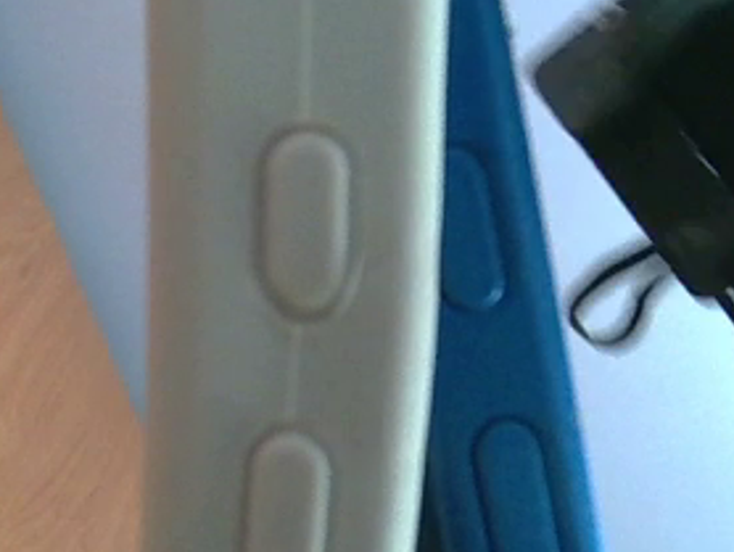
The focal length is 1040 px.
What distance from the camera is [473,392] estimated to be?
0.213ft

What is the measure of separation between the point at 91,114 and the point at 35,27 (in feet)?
0.23

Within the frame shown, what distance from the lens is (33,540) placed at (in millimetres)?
508

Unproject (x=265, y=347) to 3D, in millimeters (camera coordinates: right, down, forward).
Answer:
(-5, 3, 47)

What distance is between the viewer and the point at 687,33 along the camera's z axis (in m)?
0.23

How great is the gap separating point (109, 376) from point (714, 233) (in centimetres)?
55.4

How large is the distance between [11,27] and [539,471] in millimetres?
729

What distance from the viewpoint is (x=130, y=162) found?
0.75 m

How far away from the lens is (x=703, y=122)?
0.23m

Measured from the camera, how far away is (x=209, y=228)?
4.6cm

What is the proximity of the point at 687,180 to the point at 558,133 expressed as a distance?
21.07 inches

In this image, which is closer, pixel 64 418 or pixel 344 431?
pixel 344 431

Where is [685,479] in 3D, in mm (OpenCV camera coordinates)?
(245, 161, 845)

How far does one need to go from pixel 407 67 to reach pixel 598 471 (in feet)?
2.73

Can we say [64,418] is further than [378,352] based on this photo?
Yes

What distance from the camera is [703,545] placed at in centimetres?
86.2

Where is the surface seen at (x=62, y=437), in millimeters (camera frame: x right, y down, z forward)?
(-183, 97, 600)

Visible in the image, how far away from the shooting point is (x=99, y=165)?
0.75 meters

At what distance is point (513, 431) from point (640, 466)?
813 mm

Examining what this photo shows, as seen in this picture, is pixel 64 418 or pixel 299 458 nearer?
pixel 299 458

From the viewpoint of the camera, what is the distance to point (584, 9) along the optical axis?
741mm
